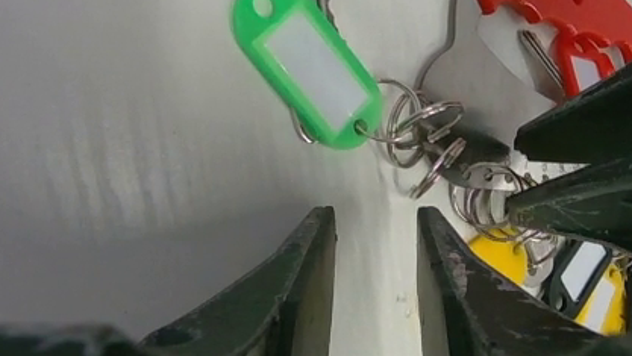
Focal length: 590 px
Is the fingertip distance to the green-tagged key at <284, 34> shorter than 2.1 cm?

no

